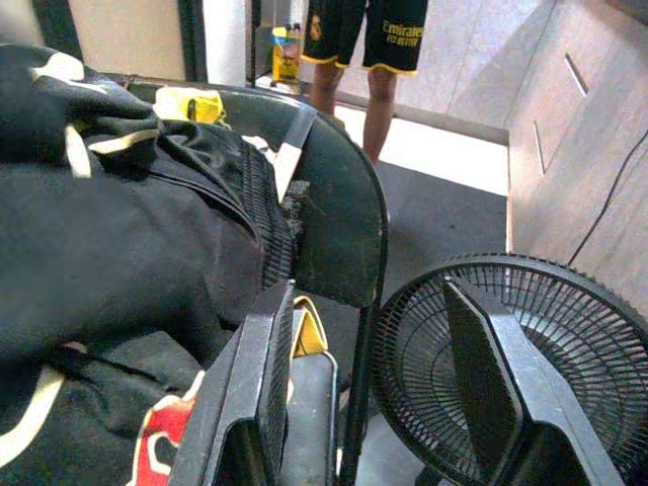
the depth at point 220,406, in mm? 70 mm
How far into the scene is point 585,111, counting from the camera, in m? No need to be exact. 1.04 m
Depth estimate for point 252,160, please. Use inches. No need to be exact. 12 in
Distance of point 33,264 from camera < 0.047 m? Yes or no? no
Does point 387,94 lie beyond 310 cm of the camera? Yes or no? no
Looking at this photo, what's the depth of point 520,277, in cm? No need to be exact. 45 cm
